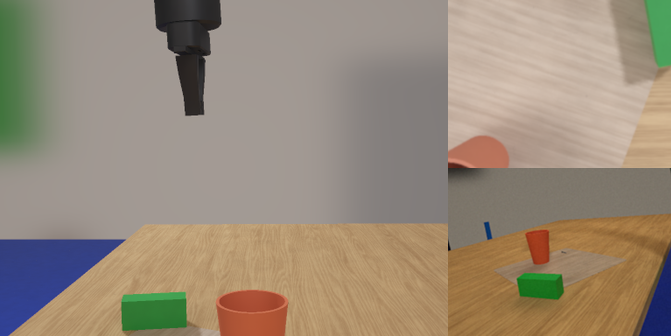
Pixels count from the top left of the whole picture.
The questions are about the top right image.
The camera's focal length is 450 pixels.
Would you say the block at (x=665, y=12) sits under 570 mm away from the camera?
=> Yes
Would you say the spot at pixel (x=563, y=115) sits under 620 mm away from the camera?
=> Yes
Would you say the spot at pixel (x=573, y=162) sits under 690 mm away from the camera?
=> Yes
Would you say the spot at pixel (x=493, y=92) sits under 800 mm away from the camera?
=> Yes
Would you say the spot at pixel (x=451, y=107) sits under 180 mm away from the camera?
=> No
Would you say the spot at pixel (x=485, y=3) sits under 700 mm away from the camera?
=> Yes
